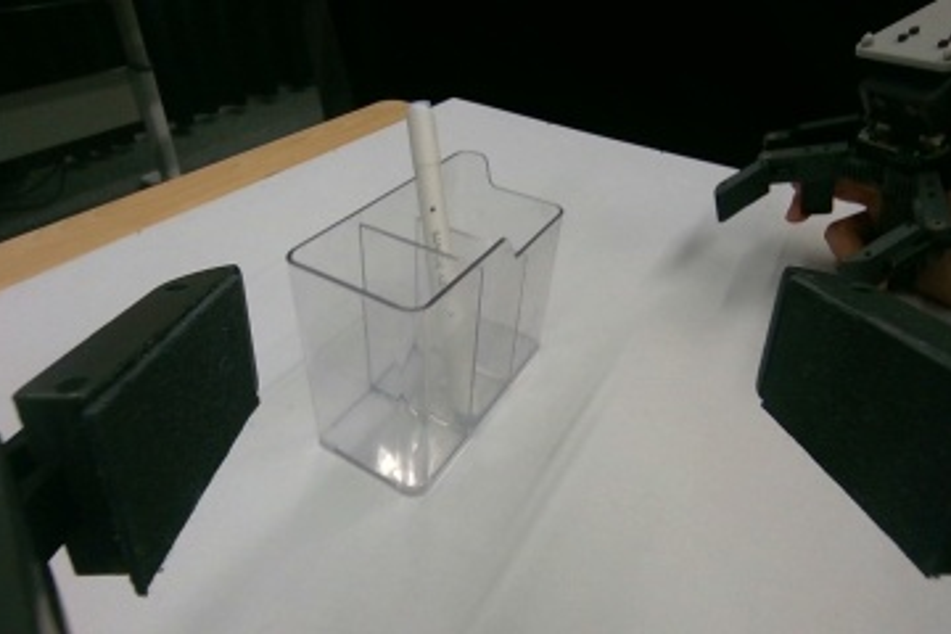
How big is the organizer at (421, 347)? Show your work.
True size ≈ 14.6 cm
Opposite edges: (317, 424), (501, 189)
Size in pixels = √((501 - 317)² + (424 - 189)²) = 298 px
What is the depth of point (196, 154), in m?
2.123
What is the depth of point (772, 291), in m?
0.385
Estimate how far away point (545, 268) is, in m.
0.281
